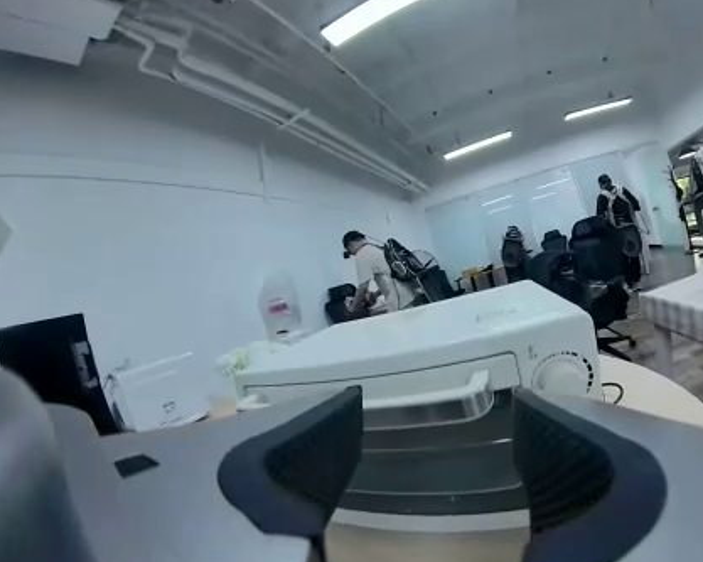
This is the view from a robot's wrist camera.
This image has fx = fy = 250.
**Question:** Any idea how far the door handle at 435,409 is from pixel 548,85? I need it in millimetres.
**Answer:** 6577 millimeters

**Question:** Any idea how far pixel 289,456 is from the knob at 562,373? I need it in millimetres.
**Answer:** 201 millimeters

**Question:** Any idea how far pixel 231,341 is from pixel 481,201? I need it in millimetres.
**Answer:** 5440 millimeters

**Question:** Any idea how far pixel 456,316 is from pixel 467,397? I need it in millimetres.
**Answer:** 141 millimeters

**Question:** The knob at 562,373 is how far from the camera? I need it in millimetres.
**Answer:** 152 millimeters

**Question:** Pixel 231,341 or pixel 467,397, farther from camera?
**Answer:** pixel 231,341

